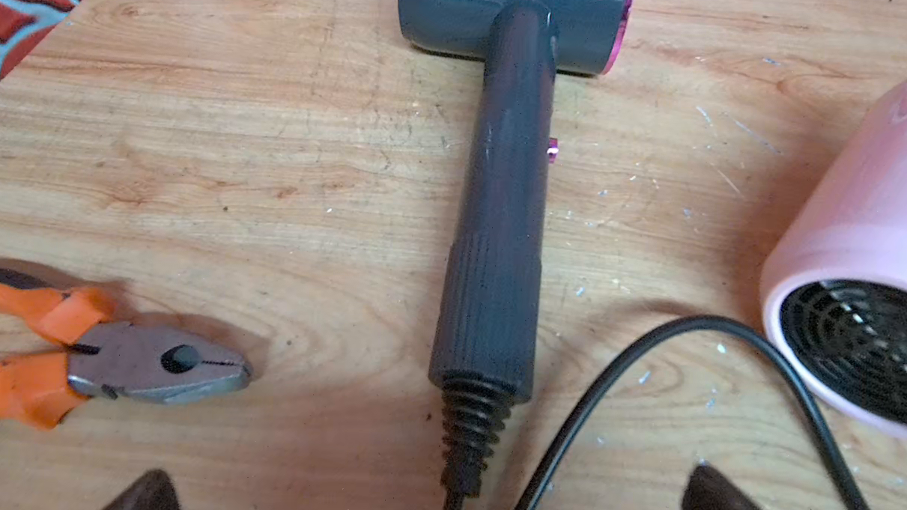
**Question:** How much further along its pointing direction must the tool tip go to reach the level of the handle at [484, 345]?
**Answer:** Roughly 58 mm.

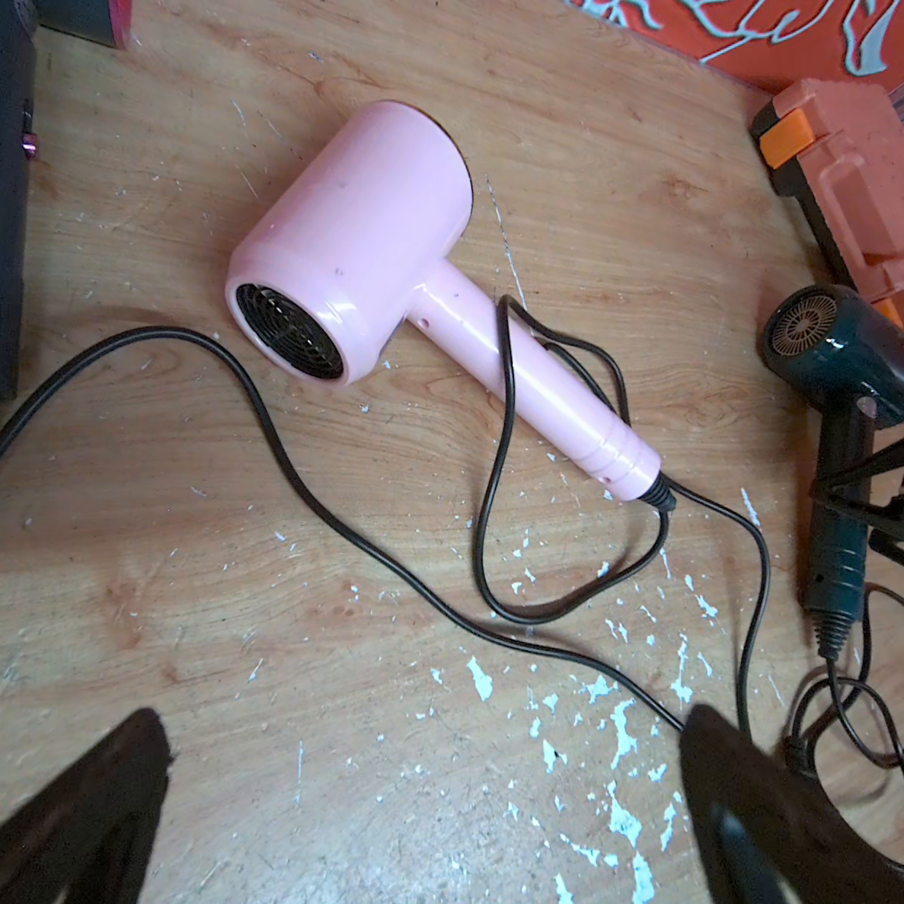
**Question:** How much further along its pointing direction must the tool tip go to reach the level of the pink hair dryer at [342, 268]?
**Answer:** Roughly 145 mm.

